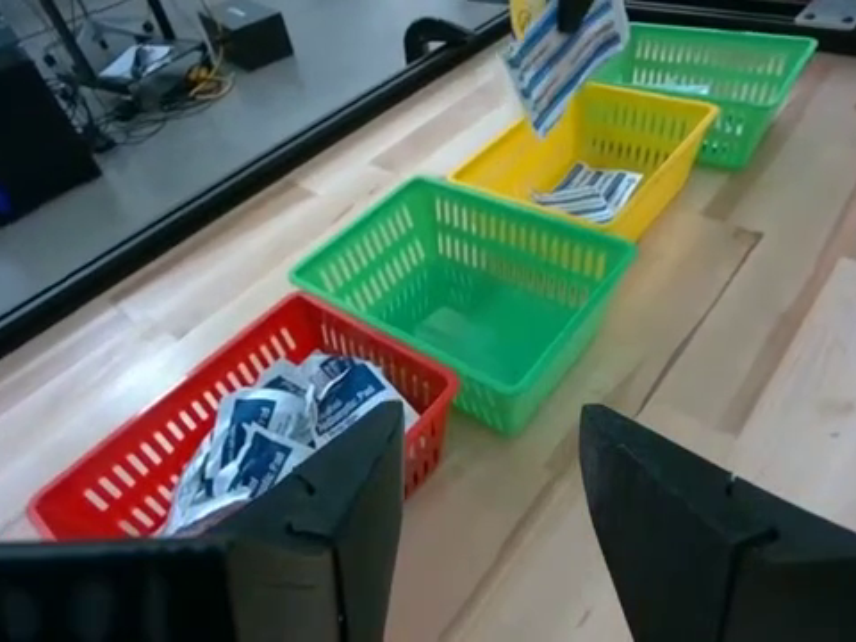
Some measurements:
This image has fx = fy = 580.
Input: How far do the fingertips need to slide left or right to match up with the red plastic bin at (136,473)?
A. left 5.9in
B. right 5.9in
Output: A. left 5.9in
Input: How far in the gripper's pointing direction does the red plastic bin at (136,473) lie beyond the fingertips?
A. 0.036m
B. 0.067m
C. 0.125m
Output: C. 0.125m
